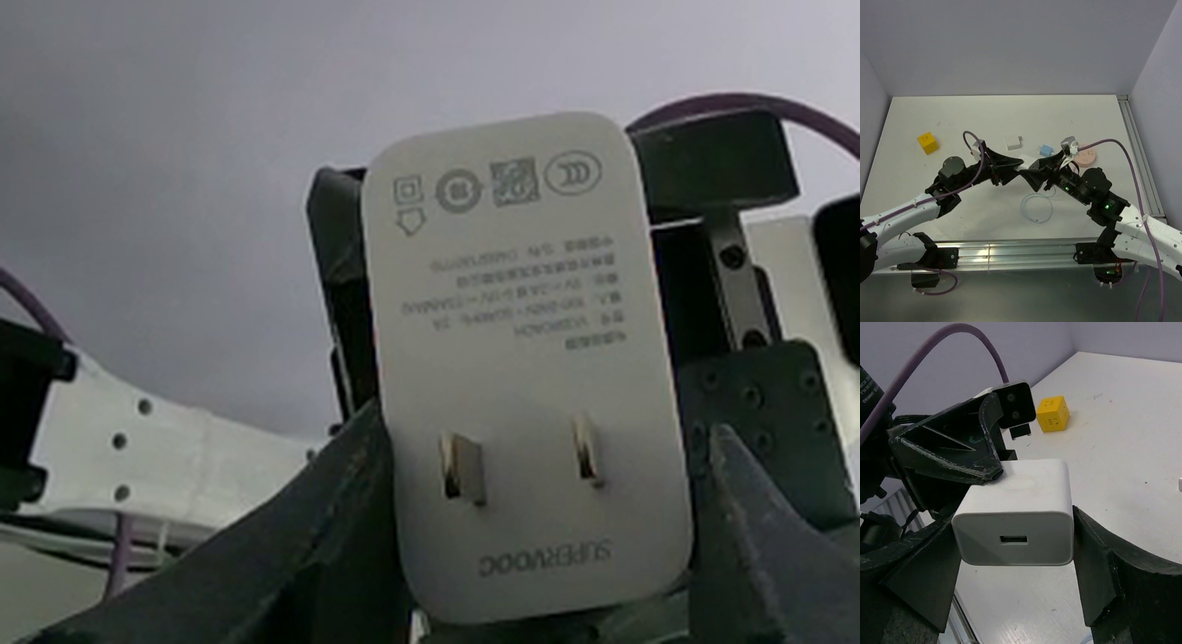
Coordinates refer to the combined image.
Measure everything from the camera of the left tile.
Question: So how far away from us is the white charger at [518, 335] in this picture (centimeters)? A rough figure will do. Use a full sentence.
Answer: The z-distance from the camera to the white charger at [518, 335] is 13 centimeters.

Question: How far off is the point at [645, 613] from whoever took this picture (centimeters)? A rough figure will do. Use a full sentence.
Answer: The point at [645, 613] is at a depth of 17 centimeters.

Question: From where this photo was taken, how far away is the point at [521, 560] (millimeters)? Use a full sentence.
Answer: The camera sees the point at [521, 560] at a depth of 125 millimeters.

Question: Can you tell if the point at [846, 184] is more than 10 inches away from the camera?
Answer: Yes.

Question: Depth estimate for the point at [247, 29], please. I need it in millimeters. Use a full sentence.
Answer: The distance from the camera to the point at [247, 29] is 701 millimeters.

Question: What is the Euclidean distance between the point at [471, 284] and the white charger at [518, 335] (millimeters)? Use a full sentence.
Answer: The distance from the point at [471, 284] to the white charger at [518, 335] is 8 millimeters.

